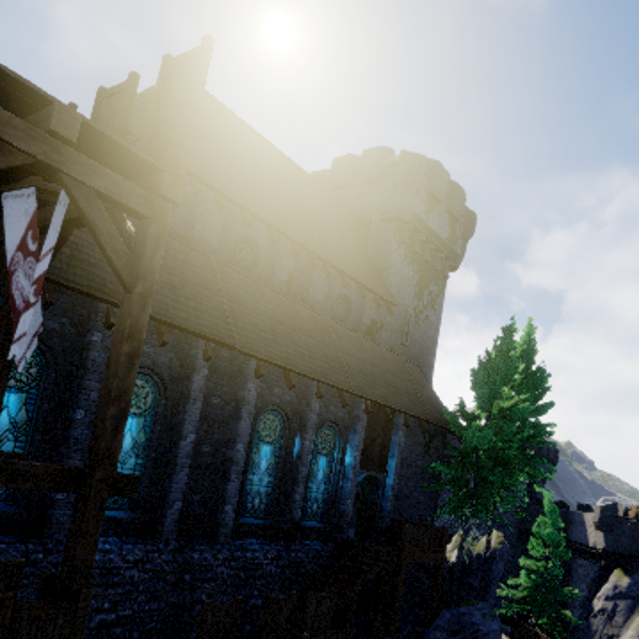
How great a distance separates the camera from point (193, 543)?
1674 cm

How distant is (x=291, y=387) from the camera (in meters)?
19.6

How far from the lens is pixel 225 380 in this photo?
60.5 ft

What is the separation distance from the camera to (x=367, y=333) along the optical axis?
28750 mm

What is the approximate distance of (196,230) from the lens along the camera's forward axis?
21.7m

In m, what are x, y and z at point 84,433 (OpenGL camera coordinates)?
(-5.64, -2.89, -14.62)

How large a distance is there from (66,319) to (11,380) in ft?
6.25

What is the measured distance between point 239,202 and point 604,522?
3264cm

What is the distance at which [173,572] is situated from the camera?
15.9 m

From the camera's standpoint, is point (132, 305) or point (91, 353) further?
point (91, 353)

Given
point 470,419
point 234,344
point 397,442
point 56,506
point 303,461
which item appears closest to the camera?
point 56,506

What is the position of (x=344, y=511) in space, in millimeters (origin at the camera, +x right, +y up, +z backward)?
(981, -7638, -21725)

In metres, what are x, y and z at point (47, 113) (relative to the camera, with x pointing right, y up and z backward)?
(-3.17, 2.36, -7.93)

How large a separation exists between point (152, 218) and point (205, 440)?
33.9 feet

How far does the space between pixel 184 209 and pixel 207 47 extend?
40.8ft

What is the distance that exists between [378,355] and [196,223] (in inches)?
382

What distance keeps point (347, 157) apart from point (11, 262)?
26464mm

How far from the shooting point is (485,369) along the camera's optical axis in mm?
26595

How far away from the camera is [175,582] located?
1577 centimetres

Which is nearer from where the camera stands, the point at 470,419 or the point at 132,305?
the point at 132,305

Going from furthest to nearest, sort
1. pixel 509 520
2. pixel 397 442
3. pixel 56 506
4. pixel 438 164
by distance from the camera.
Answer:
pixel 509 520 > pixel 438 164 > pixel 397 442 > pixel 56 506

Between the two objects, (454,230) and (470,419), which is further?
(454,230)

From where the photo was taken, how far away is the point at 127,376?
822 cm
